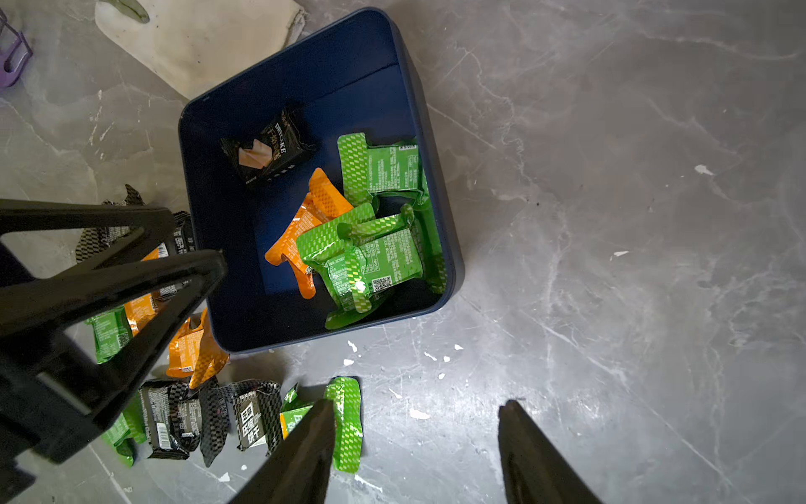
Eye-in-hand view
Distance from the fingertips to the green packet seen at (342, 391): 6.7 inches.
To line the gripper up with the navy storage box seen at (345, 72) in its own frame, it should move 2.1 inches left and 4.2 inches up.
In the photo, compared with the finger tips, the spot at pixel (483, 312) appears higher.
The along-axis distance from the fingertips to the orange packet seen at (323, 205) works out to 6.6 inches.
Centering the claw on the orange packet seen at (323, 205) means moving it 2.9 inches left and 0.6 inches up.
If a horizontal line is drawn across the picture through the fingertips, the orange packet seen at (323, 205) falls above it.
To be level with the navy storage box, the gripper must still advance 8.2 inches.
